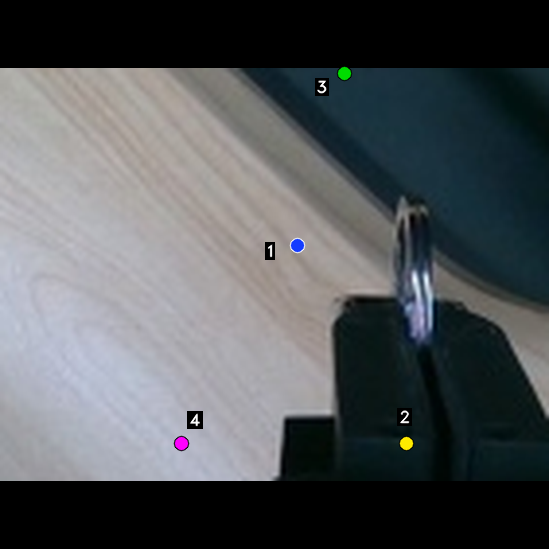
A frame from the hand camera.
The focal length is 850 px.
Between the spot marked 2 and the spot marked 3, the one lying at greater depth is the spot marked 3.
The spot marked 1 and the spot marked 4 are 7.2 centimeters apart.
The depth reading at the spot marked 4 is 26.7 centimeters.
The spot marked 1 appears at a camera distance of 26.7 centimeters.
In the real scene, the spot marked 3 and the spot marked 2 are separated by 20.6 centimeters, point to point.
